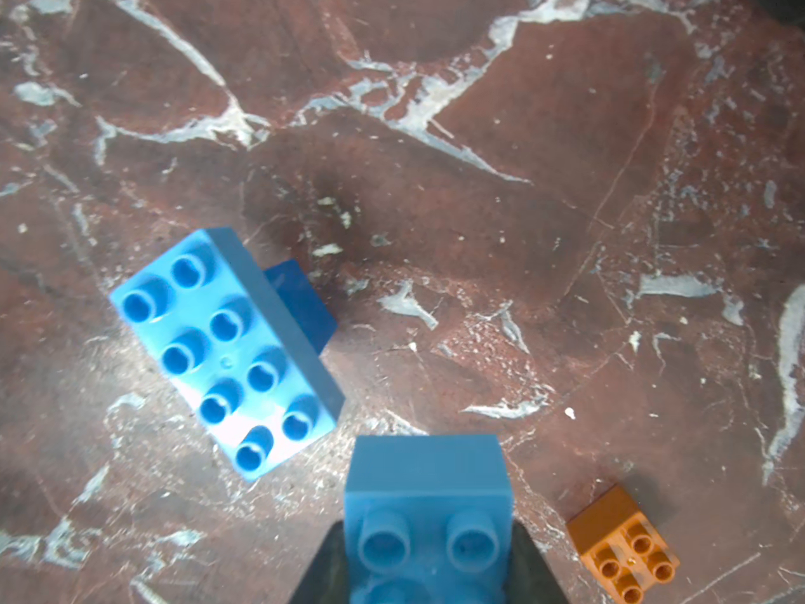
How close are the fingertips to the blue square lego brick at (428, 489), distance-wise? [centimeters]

~2.4 cm

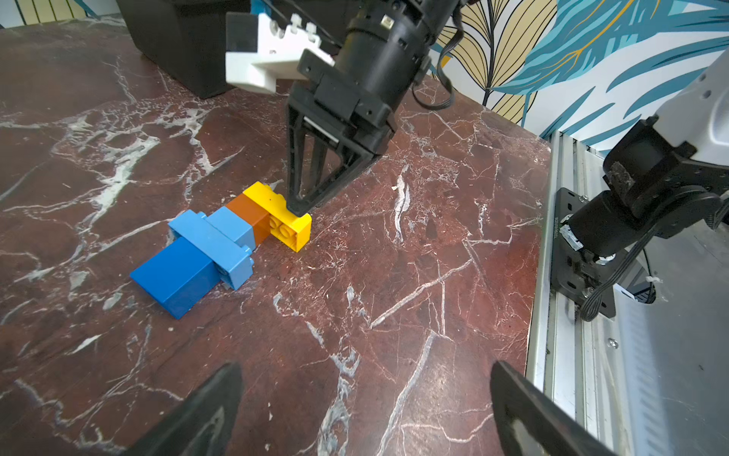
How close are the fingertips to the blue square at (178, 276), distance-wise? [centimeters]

~15.5 cm

